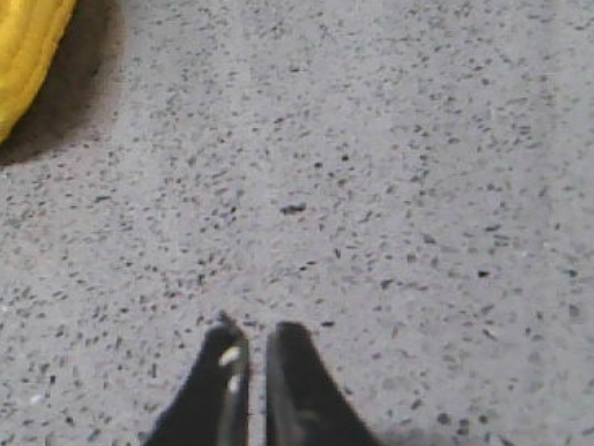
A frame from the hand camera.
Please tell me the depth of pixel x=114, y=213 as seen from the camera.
21.1 centimeters
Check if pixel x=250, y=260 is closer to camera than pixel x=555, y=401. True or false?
false
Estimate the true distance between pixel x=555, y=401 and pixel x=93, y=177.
13.6 centimeters
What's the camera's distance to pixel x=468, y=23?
25.0 centimeters
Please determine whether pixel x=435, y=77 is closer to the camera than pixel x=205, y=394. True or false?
false
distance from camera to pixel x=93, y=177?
22.4 centimeters
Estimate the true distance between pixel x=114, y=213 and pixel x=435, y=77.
10.0 centimeters
